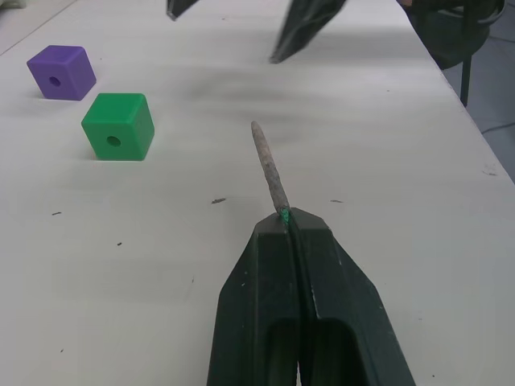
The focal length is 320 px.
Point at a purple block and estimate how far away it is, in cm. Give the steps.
Location: (61, 70)
Edges: (50, 46), (79, 100)
Size in pixels = √((79 - 50)² + (100 - 46)²) = 61 px
Physical size ≈ 4.3 cm
Depth = focal length · physical size / size in pixels = 320 · 4.3 / 61 = 22.6 cm
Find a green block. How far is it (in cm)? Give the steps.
Location: (117, 124)
Edges: (82, 126), (153, 126)
Size in pixels = 153 - 82 = 71 px
Physical size ≈ 4.0 cm
Depth = focal length · physical size / size in pixels = 320 · 4.0 / 71 = 18.0 cm
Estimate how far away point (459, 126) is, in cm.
21.5
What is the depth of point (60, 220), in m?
0.158
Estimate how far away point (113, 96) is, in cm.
18.4
